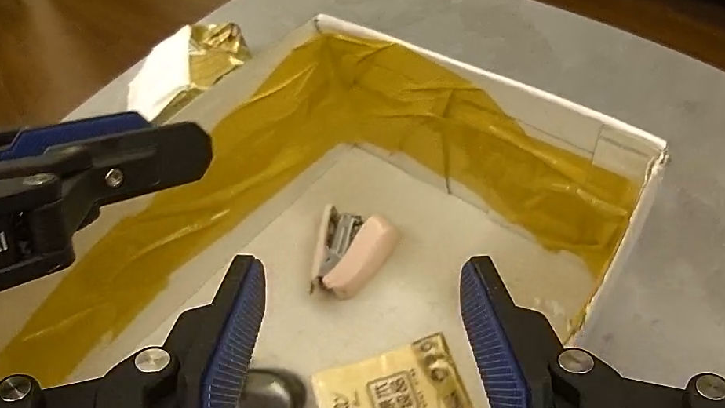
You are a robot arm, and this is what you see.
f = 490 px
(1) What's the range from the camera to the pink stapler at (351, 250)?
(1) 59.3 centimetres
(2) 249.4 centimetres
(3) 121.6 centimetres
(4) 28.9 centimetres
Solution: (4)
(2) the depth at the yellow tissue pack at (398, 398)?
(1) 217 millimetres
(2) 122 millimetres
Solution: (1)
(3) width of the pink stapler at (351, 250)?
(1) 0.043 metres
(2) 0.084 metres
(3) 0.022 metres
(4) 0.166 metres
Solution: (1)
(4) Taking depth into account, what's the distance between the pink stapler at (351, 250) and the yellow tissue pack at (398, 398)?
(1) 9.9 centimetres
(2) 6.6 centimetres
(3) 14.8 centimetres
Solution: (1)
